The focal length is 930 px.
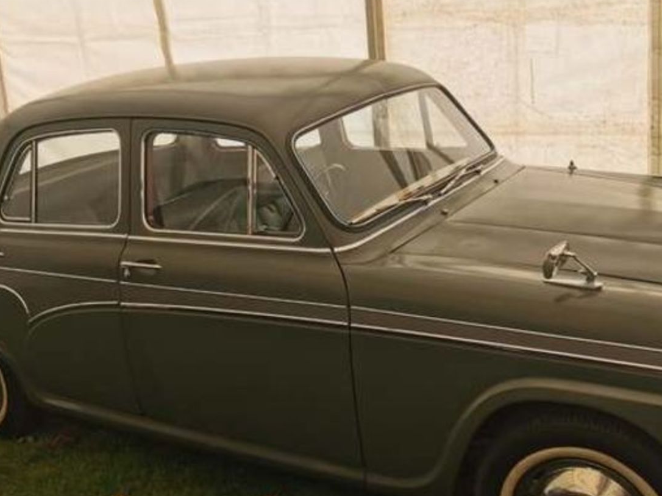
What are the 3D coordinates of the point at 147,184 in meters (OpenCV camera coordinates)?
(-0.76, -0.27, 3.90)

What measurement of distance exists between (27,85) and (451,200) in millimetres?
5171

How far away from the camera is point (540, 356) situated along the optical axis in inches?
119

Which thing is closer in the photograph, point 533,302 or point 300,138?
point 533,302

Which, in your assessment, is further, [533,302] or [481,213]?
[481,213]

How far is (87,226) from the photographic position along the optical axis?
13.4 feet

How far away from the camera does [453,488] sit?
339 centimetres

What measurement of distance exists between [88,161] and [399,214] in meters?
1.53

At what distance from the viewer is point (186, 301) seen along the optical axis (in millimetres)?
3729

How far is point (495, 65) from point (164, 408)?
3022 millimetres

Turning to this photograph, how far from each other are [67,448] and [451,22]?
10.9ft

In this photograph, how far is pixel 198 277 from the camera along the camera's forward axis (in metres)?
3.69

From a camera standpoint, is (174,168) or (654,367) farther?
(174,168)

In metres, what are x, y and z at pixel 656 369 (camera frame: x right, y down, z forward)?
(0.99, 0.37, 2.83)

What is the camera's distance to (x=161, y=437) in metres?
4.09

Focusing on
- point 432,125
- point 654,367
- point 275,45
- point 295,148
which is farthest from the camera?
point 275,45

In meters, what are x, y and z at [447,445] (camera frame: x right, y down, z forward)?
(0.41, 0.70, 3.30)

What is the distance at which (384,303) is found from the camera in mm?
3293

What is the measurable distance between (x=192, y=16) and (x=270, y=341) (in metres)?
3.79

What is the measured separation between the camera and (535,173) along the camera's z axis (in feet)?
14.2

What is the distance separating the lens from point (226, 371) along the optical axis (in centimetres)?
373

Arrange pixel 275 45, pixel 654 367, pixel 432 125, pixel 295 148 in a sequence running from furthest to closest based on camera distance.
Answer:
pixel 275 45
pixel 432 125
pixel 295 148
pixel 654 367

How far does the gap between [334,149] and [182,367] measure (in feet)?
3.56
